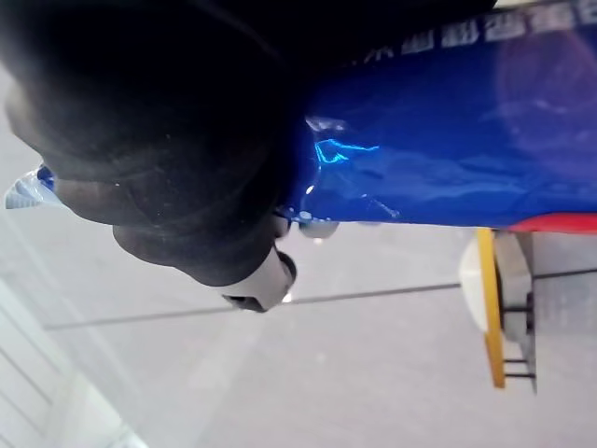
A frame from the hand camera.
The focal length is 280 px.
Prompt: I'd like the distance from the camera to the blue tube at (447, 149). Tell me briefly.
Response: Somewhere near 2.5 inches.

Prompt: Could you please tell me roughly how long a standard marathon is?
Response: About 42.2 kilometres

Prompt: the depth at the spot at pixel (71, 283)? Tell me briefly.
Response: That's 37.9 inches.

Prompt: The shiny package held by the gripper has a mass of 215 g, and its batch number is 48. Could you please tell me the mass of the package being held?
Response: The package has a mass of 215 g.

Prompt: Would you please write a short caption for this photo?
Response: Robot gripper holding a shiny package

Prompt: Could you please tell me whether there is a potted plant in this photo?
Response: No, there isn't.

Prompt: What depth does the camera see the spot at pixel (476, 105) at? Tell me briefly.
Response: Estimated at 2.3 inches.

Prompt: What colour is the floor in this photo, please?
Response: The floor is a pale grey.

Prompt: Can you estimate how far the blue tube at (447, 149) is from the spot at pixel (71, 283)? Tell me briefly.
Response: The distance is about 47.4 inches.

